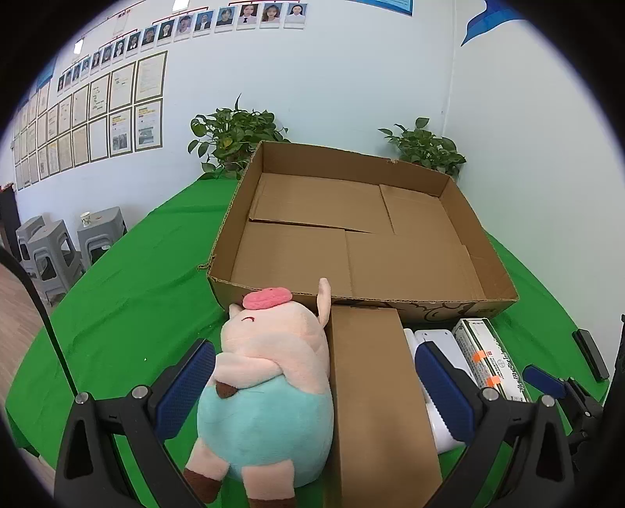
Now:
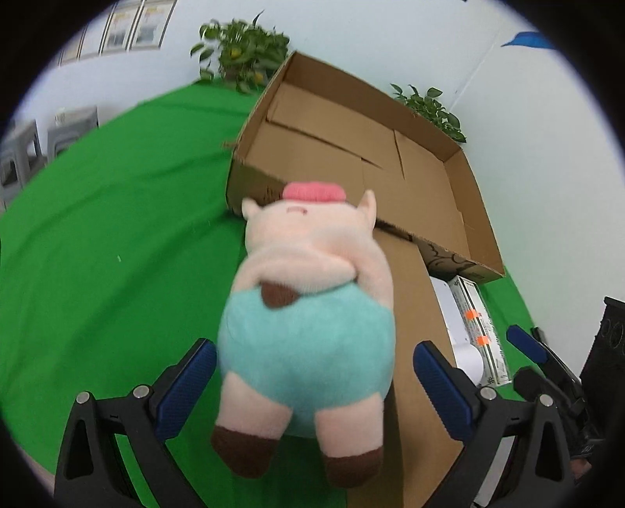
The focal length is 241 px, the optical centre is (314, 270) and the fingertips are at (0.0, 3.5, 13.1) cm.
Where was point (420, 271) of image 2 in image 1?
[396, 335]
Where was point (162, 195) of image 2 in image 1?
[174, 304]
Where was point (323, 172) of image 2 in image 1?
[306, 258]
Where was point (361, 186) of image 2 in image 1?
[343, 261]
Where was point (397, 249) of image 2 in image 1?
[368, 320]
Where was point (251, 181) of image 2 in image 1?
[231, 291]
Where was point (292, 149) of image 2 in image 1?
[276, 242]
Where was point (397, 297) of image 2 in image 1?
[351, 372]
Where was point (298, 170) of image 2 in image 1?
[282, 264]
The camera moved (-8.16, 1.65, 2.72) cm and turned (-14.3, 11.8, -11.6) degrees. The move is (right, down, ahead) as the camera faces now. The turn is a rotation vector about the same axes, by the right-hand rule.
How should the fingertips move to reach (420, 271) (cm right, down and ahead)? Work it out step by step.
In image 1: (396, 335)
Lens distortion: small
Without the rotation = (396, 335) rotated by (14.3, -11.8, 11.6) degrees = (334, 281)
Shift in x = 334 − 420 = -86 px
Pixels from centre = 334 − 314 = 20 px
Depth = (focal length × move right − pixels from centre × move ahead) / shift = (241 × (-8.16) − 20 × 2.72) / (-86) = (-1966.56 − 54.4) / (-86) = -2020.96 / (-86) = 23.5 cm
Right of the camera ≈ 11.2 cm
Down from the camera ≈ 0.1 cm
From the fingertips = (right, down, depth) − fingertips = (11.2, 0.1, 23.5) − (0.0, 3.5, 13.1) = (11.2, -3.4, 10.4) cm
Would closing now pinch that exact spot? no
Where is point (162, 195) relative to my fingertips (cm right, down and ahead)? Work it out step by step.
In image 1: (174, 304)
Lens distortion: significant, but it mostly cancels in the depth
Without the rotation = (174, 304) rotated by (14.3, -11.8, 11.6) degrees = (97, 205)
Shift in x = 97 − 162 = -65 px
Pixels from centre = 97 − 314 = -217 px
Depth = (focal length × move right − pixels from centre × move ahead) / shift = (241 × (-8.16) − (-217) × 2.72) / (-65) = (-1966.56 − (-590.24)) / (-65) = -1376.32 / (-65) = 21.2 cm
Right of the camera ≈ -16.2 cm
Down from the camera ≈ -8.1 cm
From the fingertips = (right, down, depth) − fingertips = (-16.2, -8.1, 21.2) − (0.0, 3.5, 13.1) = (-16.2, -11.6, 8.1) cm
Would closing now pinch that exact spot? no
